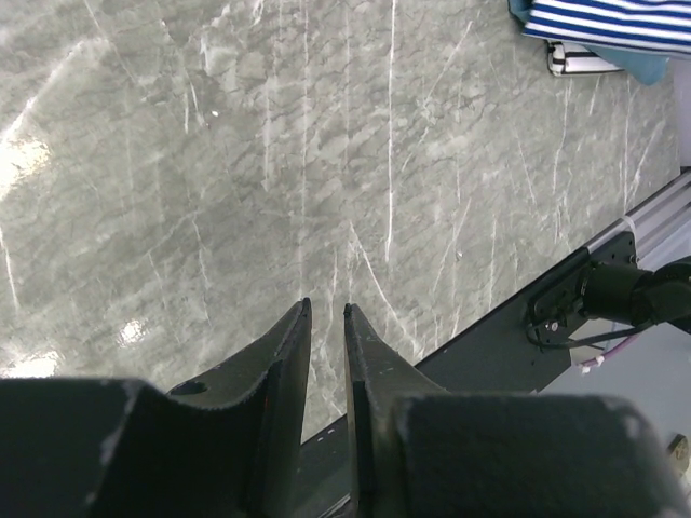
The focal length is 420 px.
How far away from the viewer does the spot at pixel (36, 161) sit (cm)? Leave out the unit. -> 23.2
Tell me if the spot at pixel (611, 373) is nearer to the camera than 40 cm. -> nope
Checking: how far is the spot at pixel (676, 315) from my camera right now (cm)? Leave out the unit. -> 38.5
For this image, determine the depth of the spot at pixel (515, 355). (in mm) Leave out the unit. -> 452
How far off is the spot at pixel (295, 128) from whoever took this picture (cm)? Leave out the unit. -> 30.3
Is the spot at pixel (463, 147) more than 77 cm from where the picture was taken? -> nope
